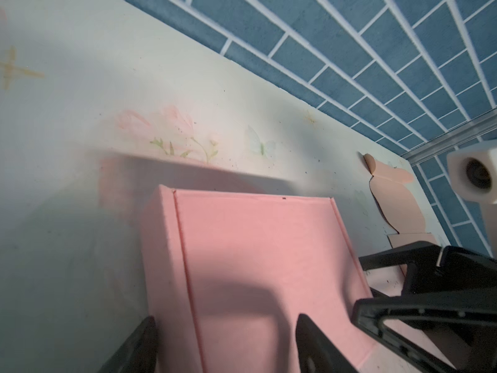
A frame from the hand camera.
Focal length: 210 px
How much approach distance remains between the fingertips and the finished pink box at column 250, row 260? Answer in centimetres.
Around 2.0 centimetres forward.
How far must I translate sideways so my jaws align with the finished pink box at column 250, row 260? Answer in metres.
It comes to 0.014 metres right.
